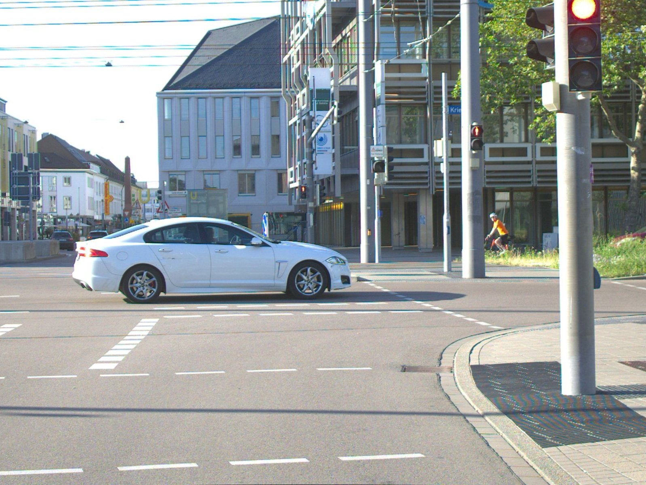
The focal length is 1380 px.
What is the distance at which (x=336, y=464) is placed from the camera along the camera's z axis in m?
8.55

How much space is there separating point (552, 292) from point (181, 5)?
13.4m

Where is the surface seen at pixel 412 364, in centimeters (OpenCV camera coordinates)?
(91, 122, 1402)

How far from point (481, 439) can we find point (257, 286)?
580 inches

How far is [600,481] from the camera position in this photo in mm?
7947

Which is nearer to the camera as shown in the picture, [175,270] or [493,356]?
[493,356]

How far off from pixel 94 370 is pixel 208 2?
2180cm

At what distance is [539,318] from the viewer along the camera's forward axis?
2034cm

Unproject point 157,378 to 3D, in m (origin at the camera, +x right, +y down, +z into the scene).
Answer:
(-1.54, 1.26, 12.88)

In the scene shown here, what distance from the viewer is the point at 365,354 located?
15007 millimetres

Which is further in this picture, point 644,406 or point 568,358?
point 568,358

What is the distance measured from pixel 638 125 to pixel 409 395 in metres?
58.4

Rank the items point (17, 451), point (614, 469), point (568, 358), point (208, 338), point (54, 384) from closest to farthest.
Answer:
point (614, 469) → point (17, 451) → point (54, 384) → point (568, 358) → point (208, 338)

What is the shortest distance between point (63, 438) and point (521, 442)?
3.11 meters

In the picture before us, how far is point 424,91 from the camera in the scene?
219 feet

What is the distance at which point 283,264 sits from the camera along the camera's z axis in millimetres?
24019

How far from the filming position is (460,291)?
2544 centimetres

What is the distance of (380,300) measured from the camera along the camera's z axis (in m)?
23.9

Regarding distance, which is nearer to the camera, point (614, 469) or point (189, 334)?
point (614, 469)

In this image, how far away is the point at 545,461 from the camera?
865cm

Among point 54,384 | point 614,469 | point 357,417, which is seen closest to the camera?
point 614,469

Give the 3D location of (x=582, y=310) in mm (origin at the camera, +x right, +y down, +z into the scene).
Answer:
(4075, 1055, 21831)

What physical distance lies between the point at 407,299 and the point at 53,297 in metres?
6.52
